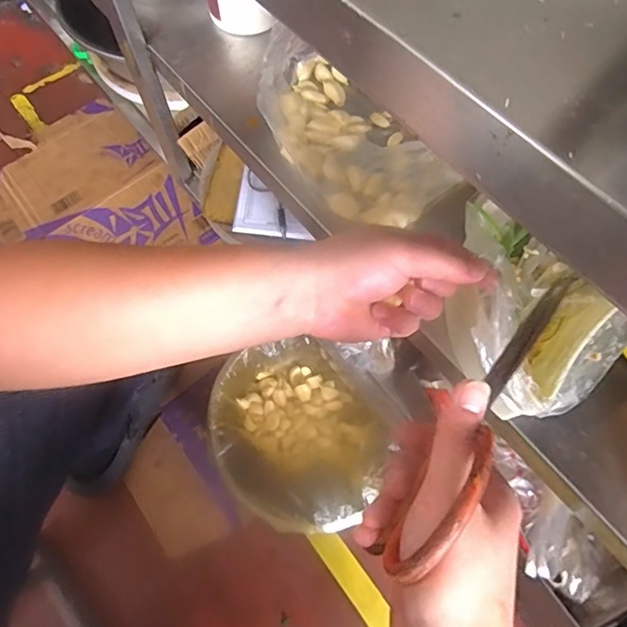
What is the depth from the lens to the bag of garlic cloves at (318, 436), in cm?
81.8
